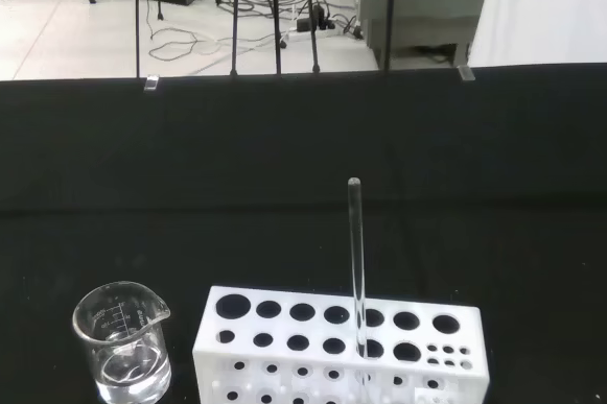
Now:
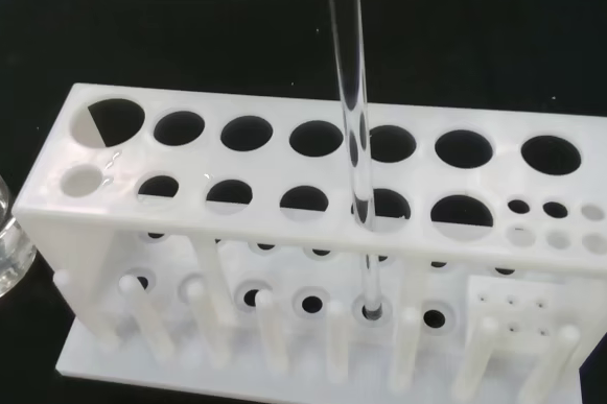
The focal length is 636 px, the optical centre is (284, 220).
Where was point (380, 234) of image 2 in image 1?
[371, 360]
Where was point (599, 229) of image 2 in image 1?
[467, 358]
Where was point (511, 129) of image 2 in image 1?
[427, 312]
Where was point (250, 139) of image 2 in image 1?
[304, 315]
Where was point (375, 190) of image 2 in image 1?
[367, 340]
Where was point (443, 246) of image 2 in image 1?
[399, 365]
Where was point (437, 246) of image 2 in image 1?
[396, 365]
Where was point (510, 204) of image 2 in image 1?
[428, 347]
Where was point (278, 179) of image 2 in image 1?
[320, 334]
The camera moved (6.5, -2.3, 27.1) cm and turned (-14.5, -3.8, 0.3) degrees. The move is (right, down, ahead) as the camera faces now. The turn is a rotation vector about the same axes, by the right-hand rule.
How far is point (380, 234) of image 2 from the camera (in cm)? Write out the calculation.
In image 1: (371, 360)
Lens distortion: small
Corrected for the turn = (371, 360) rotated by (14.5, 3.8, -0.3) degrees = (412, 197)
Shift in y = 197 - 234 = -37 px
Pixels from centre = 197 - 220 = -23 px
Depth = (focal length · move down - pixels from centre · move ahead) / shift = (636 · (-2.3) - (-23) · 27.1) / (-37) = (-1462.8 - (-623.3)) / (-37) = -839.5 / (-37) = 22.7 cm
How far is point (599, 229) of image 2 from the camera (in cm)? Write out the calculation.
In image 1: (467, 358)
Lens distortion: small
Corrected for the turn = (467, 358) rotated by (14.5, 3.8, -0.3) degrees = (509, 195)
Shift in x = 509 - 599 = -90 px
Pixels from centre = 509 - 284 = 225 px
Depth = (focal length · move right - pixels from centre · move ahead) / shift = (636 · 6.5 - 225 · 27.1) / (-90) = (4134 - 6097.5) / (-90) = -1963.5 / (-90) = 21.8 cm
